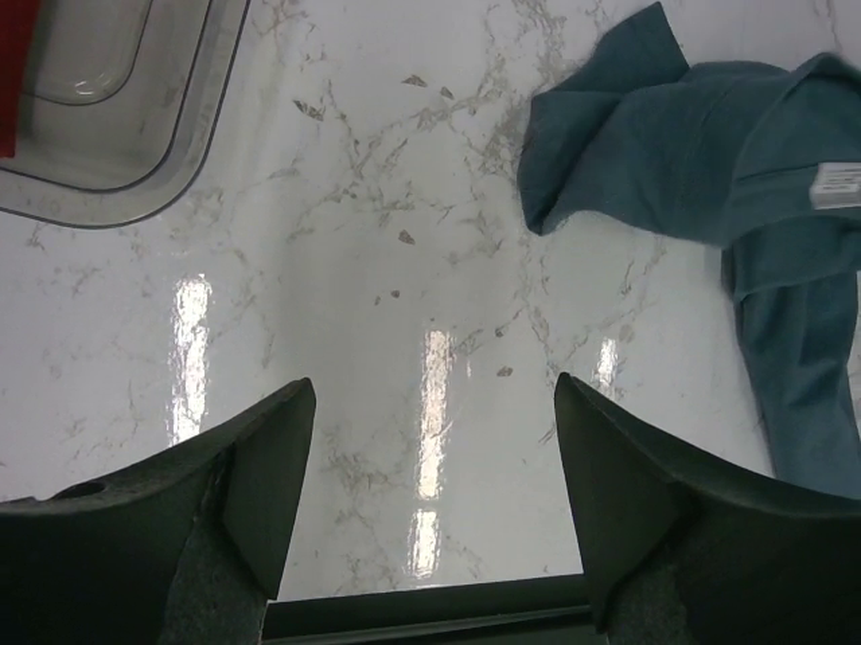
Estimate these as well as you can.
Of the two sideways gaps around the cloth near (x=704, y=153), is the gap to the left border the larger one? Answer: yes
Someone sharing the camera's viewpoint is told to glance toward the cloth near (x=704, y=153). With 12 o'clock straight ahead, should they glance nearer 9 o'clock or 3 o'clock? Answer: 3 o'clock
